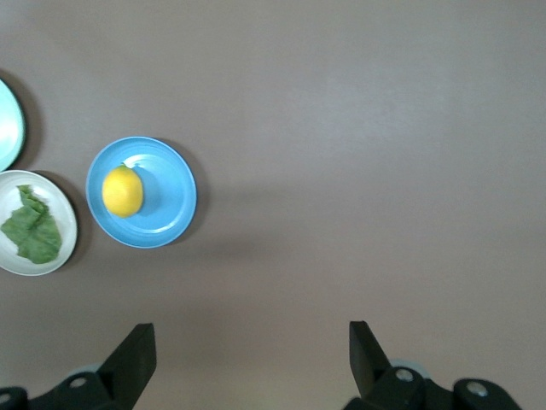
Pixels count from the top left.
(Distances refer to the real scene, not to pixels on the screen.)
Determine the distance from the spot at (226,364) to the spot at (3,238).
Answer: The estimated distance from the spot at (3,238) to the spot at (226,364) is 487 mm.
Range to the spot at (152,342)?
Answer: Measured from the camera, the spot at (152,342) is 146 mm away.
Need depth of the spot at (16,260) from the camera.
Answer: Looking through the camera, the spot at (16,260) is about 622 mm away.
What's the camera depth reading for the spot at (148,83)?
Answer: The distance between the lens and the spot at (148,83) is 568 mm.
Is the spot at (226,364) at less than 1000 mm from the camera? Answer yes or no.
Answer: yes
What is the distance between the camera and the spot at (467,183)?
Answer: The spot at (467,183) lies at roughly 556 mm from the camera.
Please compute the straight-line distance between the spot at (16,260) and the spot at (148,83).
Answer: The Euclidean distance from the spot at (16,260) to the spot at (148,83) measures 422 mm.
Camera-to-spot at (3,238) range?
Answer: The estimated depth of the spot at (3,238) from the camera is 618 mm.
